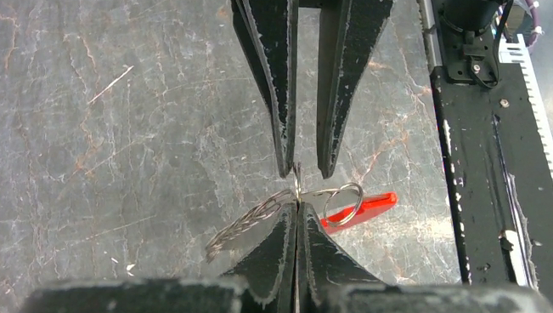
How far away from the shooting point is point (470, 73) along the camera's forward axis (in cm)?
43.7

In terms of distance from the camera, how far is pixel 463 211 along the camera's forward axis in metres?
0.379

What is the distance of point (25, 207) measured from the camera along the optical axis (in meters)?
0.395

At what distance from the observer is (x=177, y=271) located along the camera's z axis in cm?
36.5

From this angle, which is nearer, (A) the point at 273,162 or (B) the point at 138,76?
(A) the point at 273,162

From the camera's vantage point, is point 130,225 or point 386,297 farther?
point 130,225

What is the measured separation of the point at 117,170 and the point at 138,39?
17.8 centimetres

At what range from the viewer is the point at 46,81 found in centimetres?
45.8

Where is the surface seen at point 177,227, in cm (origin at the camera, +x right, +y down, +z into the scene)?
(-10.1, 7.3, 38.2)

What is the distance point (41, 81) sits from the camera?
0.458 m

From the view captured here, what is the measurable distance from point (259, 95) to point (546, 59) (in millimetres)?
376

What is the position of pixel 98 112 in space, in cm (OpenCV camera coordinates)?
(-20.5, -5.0, 43.9)

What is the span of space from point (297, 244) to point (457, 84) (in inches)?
16.46

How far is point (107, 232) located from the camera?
382mm

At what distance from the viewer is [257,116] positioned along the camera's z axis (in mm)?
432

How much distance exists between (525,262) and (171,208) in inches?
14.55

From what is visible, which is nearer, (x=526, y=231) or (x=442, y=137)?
(x=526, y=231)
